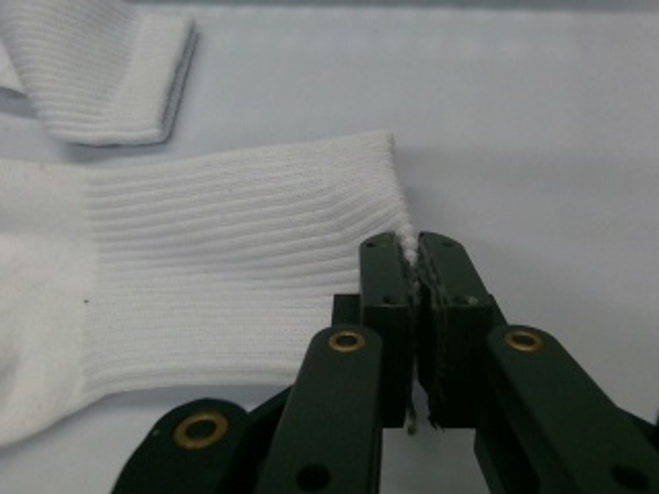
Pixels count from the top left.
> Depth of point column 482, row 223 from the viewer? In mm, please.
I'd say 128 mm.
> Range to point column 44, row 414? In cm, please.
Somewhere near 10.6 cm.
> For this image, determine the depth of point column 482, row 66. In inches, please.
I'd estimate 6.2 in.
